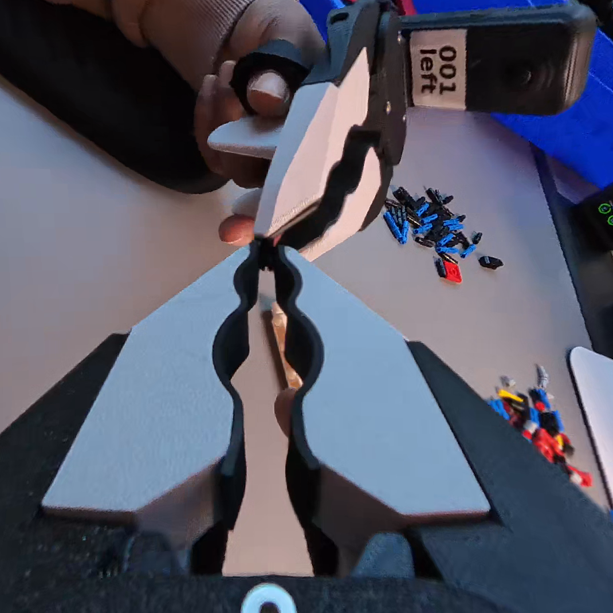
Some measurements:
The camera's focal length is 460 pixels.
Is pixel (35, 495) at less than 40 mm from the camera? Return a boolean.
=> false
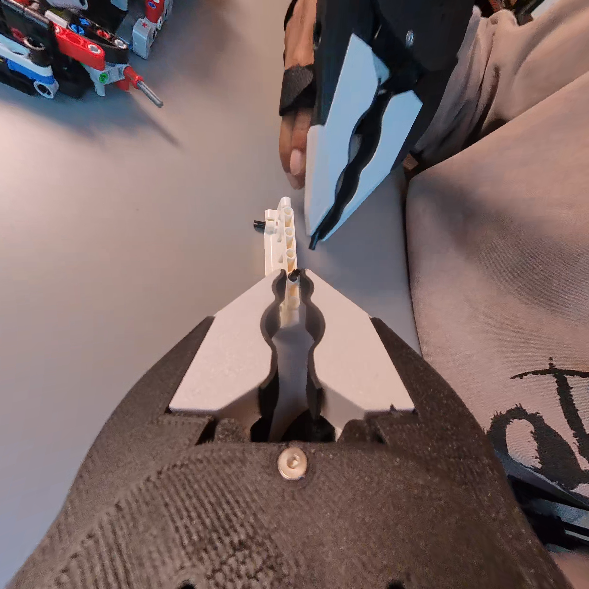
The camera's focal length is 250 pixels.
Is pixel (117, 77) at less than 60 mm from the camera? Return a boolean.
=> false
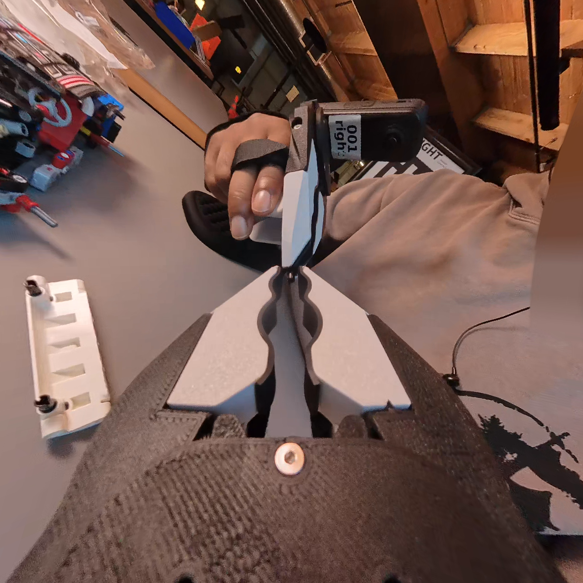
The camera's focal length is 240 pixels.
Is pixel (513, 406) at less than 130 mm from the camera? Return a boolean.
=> false
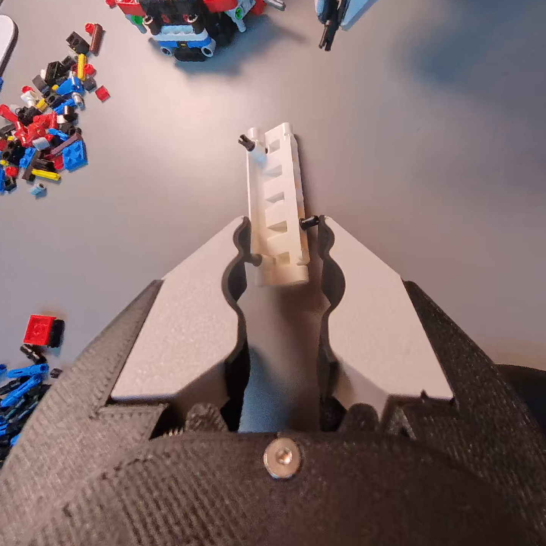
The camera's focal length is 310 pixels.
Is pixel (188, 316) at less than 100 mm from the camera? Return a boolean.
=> true
